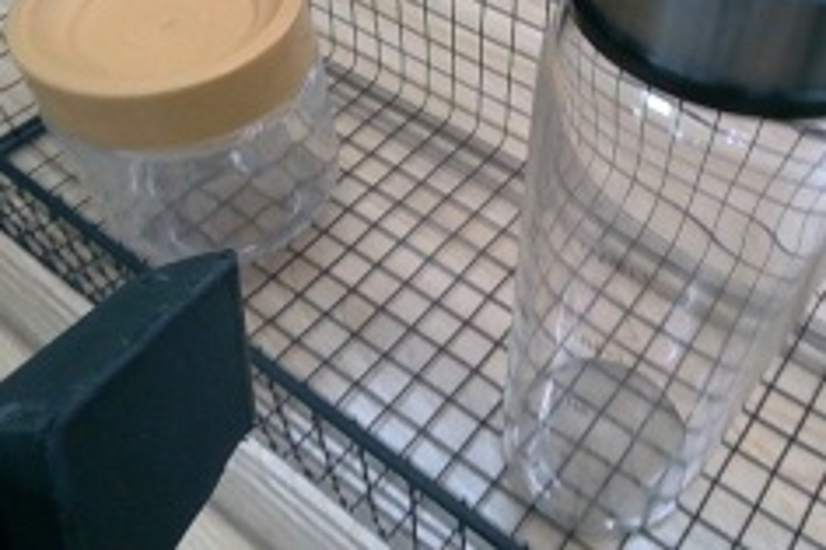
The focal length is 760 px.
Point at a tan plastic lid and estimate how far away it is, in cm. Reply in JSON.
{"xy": [159, 26], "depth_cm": 21.3}
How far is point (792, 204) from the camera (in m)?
0.104
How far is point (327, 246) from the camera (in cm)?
26.8
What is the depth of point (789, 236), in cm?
10.9
